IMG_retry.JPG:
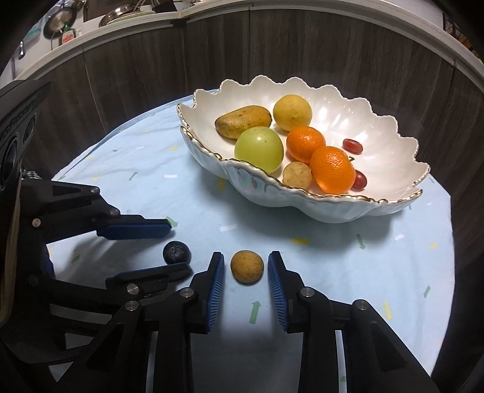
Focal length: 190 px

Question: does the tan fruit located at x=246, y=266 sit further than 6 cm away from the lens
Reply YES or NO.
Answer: YES.

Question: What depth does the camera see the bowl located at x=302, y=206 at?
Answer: 11.0 cm.

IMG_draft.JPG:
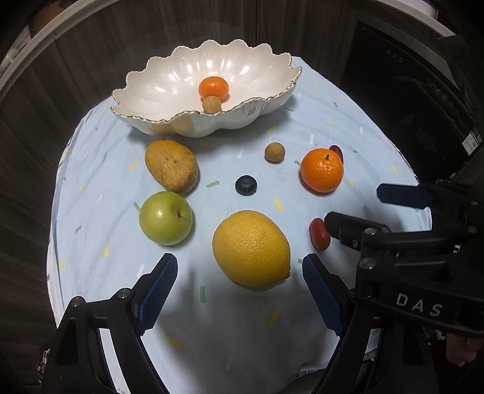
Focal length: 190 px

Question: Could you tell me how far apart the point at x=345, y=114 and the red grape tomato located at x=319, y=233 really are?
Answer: 21.7 cm.

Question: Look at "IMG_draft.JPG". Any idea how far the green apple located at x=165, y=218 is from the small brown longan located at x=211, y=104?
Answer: 16.9 cm.

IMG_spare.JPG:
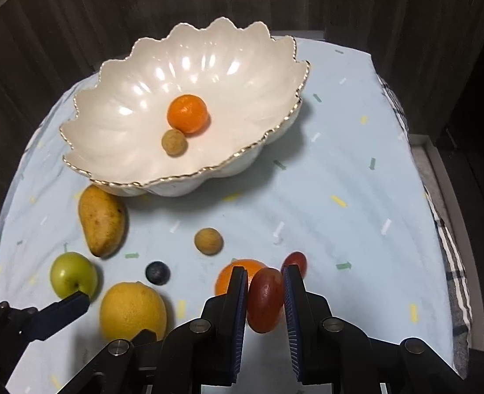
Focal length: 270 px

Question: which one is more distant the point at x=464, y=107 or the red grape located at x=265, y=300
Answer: The point at x=464, y=107.

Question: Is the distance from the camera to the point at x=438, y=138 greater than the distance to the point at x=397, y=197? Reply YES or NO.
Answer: YES.

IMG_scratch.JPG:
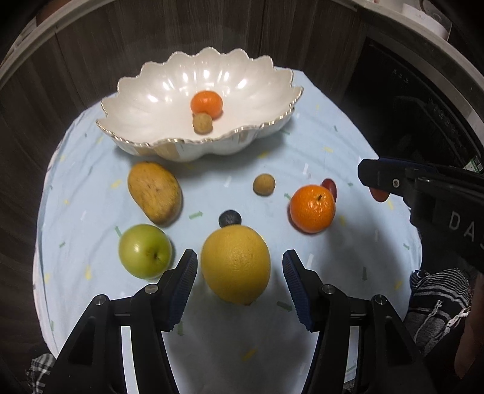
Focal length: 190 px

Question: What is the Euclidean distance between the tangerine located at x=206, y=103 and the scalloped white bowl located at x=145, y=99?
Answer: 12.5 cm.

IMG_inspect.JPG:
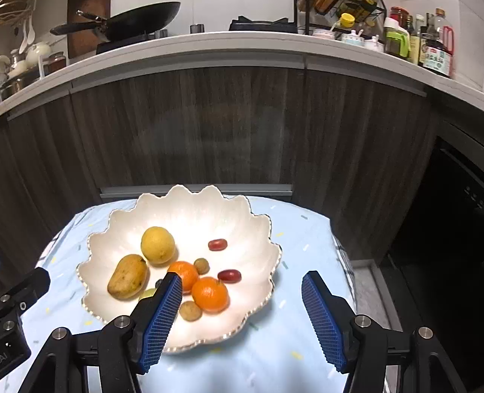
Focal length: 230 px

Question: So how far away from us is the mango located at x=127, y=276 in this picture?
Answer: 27.5 cm.

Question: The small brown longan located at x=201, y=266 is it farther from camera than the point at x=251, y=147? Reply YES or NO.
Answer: NO.

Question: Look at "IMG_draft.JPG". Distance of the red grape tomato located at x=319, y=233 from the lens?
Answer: 15.5 cm.

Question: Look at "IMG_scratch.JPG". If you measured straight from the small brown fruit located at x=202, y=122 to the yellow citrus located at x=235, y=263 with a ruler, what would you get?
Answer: 18.1 cm.

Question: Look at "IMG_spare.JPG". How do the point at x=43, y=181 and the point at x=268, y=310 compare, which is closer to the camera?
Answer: The point at x=268, y=310.

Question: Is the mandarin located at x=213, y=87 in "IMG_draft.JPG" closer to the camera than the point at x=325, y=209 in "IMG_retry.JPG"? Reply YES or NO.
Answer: NO.

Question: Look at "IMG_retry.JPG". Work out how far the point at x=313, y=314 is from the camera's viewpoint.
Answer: 6.0 cm.

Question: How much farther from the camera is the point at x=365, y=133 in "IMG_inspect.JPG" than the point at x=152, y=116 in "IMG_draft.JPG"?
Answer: 27.2 cm.

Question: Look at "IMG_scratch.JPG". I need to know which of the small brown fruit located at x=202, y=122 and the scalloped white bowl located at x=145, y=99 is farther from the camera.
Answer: The scalloped white bowl.

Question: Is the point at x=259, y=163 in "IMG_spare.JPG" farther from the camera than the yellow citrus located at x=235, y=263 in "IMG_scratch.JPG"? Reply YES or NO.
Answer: YES.

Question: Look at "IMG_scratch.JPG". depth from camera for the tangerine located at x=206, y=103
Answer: 21.7 cm.

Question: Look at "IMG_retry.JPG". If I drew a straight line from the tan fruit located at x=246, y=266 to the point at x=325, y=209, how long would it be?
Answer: 6.0 cm.

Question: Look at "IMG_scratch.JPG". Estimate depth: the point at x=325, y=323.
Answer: 5.4 cm.

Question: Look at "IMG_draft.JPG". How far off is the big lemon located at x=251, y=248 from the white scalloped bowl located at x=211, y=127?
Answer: 13.0 cm.

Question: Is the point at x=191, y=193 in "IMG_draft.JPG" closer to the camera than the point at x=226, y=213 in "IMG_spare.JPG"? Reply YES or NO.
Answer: YES.

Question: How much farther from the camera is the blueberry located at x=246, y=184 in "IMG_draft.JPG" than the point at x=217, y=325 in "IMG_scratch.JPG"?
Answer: 4.7 cm.

